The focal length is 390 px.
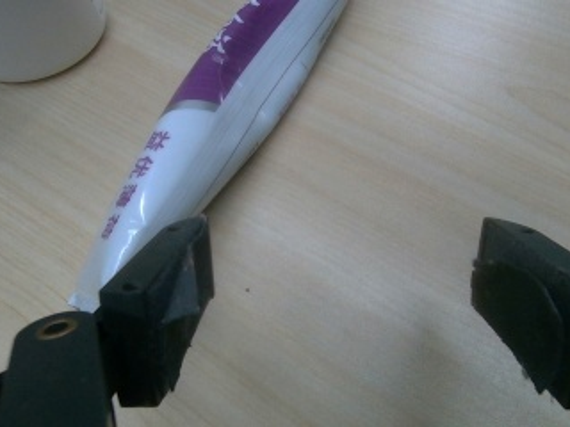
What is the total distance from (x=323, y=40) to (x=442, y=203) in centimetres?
8.8

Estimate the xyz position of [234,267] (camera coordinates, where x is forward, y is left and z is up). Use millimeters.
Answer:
(137, 18, -19)

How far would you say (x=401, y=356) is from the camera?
0.120m

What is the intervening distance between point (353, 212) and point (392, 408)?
6.6 centimetres

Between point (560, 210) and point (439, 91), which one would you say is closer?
point (560, 210)

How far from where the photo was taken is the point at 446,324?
0.403 ft

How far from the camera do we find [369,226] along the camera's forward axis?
14.0 cm

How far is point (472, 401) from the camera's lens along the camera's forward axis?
0.113 metres

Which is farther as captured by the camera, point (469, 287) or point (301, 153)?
point (301, 153)

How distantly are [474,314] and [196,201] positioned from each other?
98 millimetres

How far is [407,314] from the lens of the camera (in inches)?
4.94

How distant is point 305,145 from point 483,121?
2.98 inches

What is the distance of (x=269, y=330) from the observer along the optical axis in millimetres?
126

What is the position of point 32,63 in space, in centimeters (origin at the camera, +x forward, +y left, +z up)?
(17.5, 11.0, 6.6)

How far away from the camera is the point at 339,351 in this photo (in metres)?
0.122

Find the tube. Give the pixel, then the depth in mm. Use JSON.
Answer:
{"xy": [198, 141], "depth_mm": 126}

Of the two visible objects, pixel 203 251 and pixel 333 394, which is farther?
pixel 333 394

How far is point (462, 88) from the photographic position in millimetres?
167
